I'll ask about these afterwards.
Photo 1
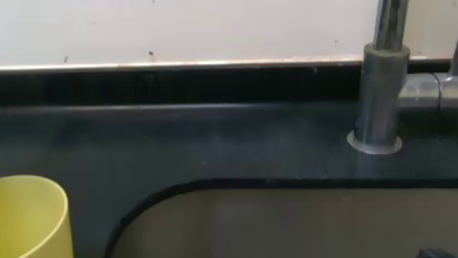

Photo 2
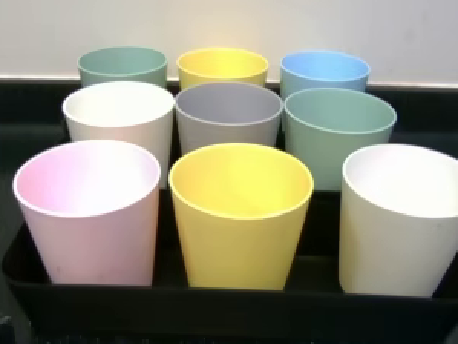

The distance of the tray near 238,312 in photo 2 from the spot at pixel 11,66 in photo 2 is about 351 mm.
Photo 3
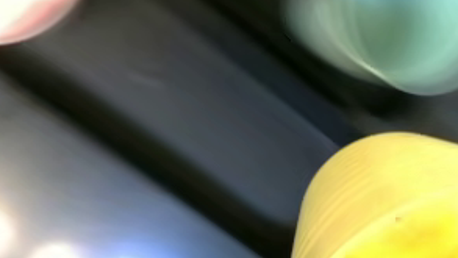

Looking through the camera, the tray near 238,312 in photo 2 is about 257 mm away.
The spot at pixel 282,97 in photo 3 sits 291 mm from the camera.
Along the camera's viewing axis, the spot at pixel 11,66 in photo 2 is 477 mm out.
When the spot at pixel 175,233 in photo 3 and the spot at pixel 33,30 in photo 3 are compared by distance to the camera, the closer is the spot at pixel 33,30 in photo 3.
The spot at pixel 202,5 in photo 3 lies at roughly 279 mm from the camera.
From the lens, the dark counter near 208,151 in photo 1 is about 444 mm away.
